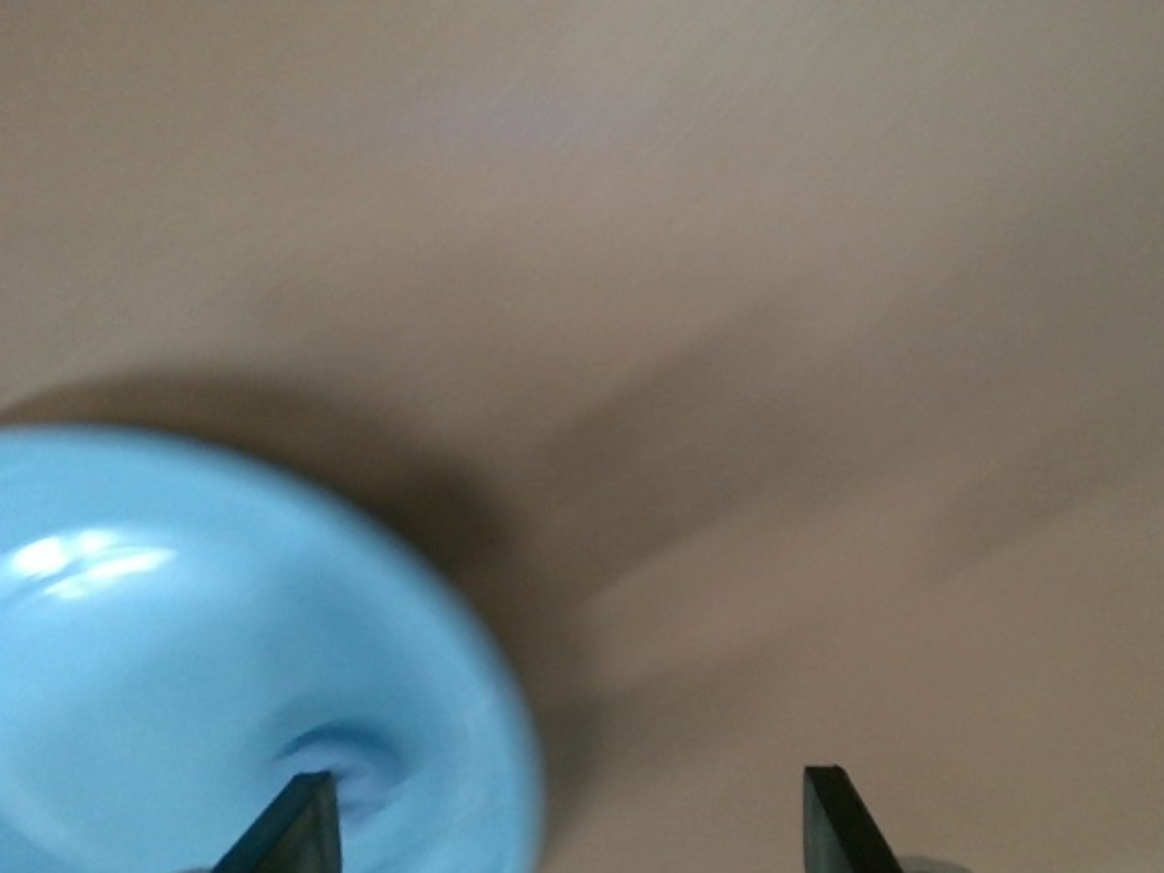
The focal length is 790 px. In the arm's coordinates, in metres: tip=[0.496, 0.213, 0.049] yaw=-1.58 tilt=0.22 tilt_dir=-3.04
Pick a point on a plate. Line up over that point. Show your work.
Plate: at (198, 631)
Going straight down, the gripper lands at: (579, 643)
Gap right in the picture ≈ -0.098 m
Gap up in the picture ≈ 0.010 m
Picture right, in the arm's axes = (cos(yaw), sin(yaw)) = (cos(-1.58), sin(-1.58)) = (-0.009, -1.000)
Picture up, in the arm's axes = (-sin(yaw), cos(yaw)) = (1.000, -0.009)
Move = gap right · picture right + gap up · picture up = -0.098 · (-0.009, -1.000) + 0.010 · (1.000, -0.009) = (0.011, 0.098) m
New position = tip + move = (0.496, 0.213) + (0.011, 0.098) = (0.507, 0.311) m
Distance to move = √(0.011² + 0.098²) = 0.099 m
Already lined up (within 0.02 m)? 0.099 ≥ 0.02, so no
